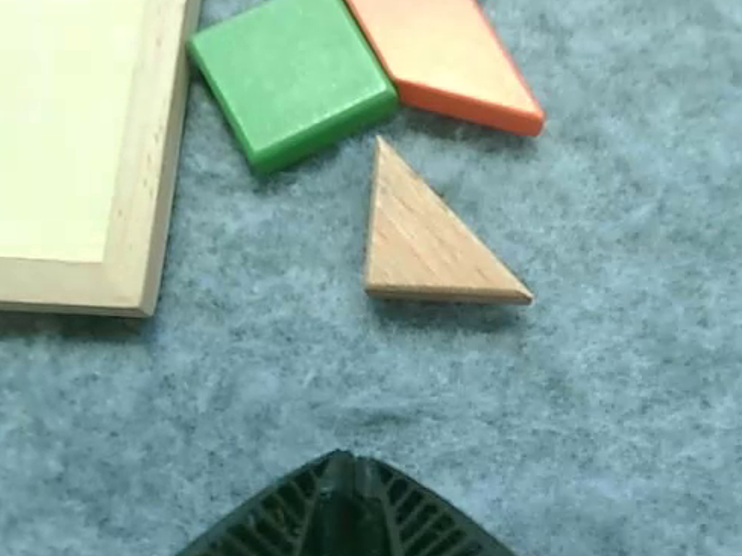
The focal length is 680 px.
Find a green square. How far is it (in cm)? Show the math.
Location: (292, 69)
Edge pixels: (223, 109), (363, 39)
Span in the image = sqrt((363 - 223)^2 + (109 - 39)^2) = 157 px
Real span ≈ 3.5 cm
Depth = focal length * real span / span in the image = 680 * 3.5 / 157 = 15.2 cm
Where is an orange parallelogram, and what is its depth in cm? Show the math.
Location: (436, 44)
Edge pixels: (393, 81), (489, 23)
Span in the image = sqrt((489 - 393)^2 + (81 - 23)^2) = 112 px
Real span ≈ 2.6 cm
Depth = focal length * real span / span in the image = 680 * 2.6 / 112 = 15.8 cm
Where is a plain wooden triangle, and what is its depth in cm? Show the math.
Location: (427, 257)
Edge pixels: (374, 296), (457, 217)
Span in the image = sqrt((457 - 374)^2 + (296 - 217)^2) = 115 px
Real span ≈ 2.5 cm
Depth = focal length * real span / span in the image = 680 * 2.5 / 115 = 14.8 cm
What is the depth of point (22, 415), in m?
0.147
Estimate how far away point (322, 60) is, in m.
0.154
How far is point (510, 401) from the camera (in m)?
0.147
